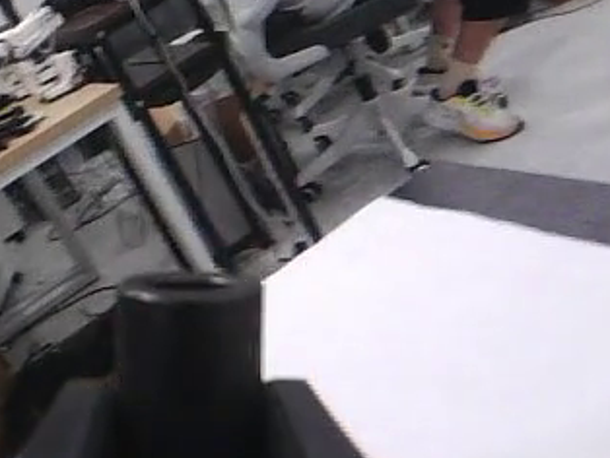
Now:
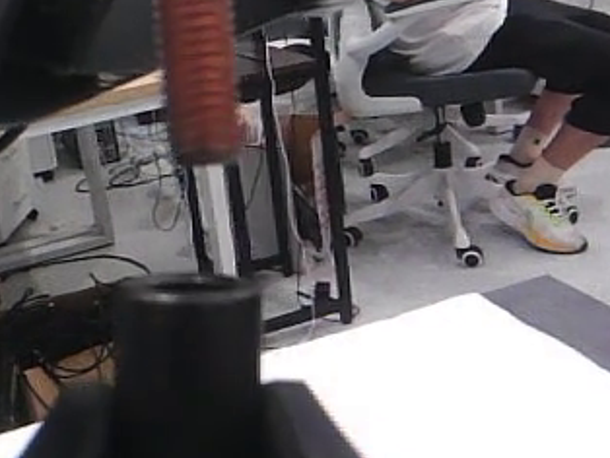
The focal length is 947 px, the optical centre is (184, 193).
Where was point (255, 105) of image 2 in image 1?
[178, 104]
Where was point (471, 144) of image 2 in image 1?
[391, 69]
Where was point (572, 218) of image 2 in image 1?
[501, 103]
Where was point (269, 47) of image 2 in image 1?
[169, 47]
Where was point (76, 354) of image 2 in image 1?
hidden
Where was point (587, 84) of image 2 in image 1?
out of view
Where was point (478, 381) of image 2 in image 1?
[390, 268]
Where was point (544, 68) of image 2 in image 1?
out of view
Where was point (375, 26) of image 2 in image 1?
out of view
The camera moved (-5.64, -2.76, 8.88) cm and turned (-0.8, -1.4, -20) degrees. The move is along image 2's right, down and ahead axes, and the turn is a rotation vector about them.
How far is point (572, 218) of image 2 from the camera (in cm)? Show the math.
Match in image 1: (501, 103)
Lens distortion: small
Without the rotation = (501, 103) rotated by (0.8, 1.4, 20) degrees = (541, 208)
Parallax in x = 541 − 572 = -31 px
Pixels from centre = 541 − 184 = 357 px
Depth = (focal length × move right − pixels from centre × move ahead) ÷ parallax = (947 × (-5.64) − 357 × 8.88) ÷ (-31) = (-5341.08 − 3170.16) ÷ (-31) = -8511.24 ÷ (-31) = 274.6 cm
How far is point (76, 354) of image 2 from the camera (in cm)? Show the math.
Match in image 1: hidden, so can't triangulate
Depth by eye ≈ 211.6 cm
